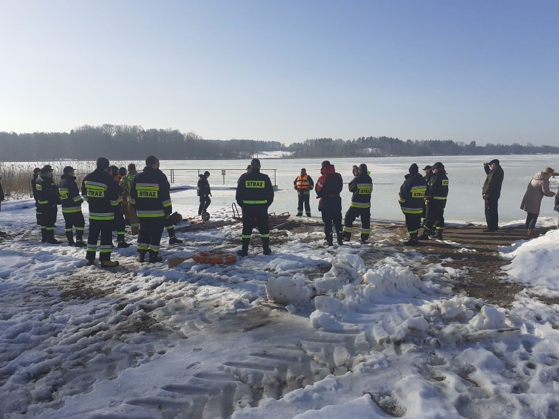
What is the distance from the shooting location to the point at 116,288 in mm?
5332

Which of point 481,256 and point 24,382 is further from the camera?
point 481,256

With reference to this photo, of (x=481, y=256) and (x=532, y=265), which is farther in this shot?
(x=481, y=256)

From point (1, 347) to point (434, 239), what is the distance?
8091 millimetres

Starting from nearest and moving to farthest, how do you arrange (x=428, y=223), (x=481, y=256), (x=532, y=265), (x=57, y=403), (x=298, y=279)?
(x=57, y=403)
(x=298, y=279)
(x=532, y=265)
(x=481, y=256)
(x=428, y=223)

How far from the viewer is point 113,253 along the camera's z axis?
300 inches

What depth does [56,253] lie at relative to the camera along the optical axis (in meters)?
7.53

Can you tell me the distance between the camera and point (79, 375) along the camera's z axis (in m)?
3.12

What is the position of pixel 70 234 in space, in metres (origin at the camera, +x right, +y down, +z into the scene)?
(-4.82, 0.58, 8.33)

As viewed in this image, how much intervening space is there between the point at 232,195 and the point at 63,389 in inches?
680

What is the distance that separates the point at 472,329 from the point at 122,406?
10.8 ft

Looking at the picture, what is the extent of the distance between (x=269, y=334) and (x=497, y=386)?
81.6 inches

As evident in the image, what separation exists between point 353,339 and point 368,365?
0.49 m

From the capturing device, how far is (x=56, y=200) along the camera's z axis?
8633mm

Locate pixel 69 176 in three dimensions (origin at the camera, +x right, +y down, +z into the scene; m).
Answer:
(-4.51, -0.72, 7.74)

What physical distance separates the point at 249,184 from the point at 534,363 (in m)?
4.89

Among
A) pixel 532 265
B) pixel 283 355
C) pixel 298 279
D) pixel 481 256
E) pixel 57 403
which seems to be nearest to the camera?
pixel 57 403

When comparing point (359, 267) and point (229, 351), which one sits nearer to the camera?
point (229, 351)

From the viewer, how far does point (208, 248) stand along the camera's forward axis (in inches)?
313

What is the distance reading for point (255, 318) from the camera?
13.9ft

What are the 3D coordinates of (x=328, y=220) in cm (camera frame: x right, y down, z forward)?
(107, 24, 788)

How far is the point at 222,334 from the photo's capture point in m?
3.83

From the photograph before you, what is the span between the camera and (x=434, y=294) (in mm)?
4930
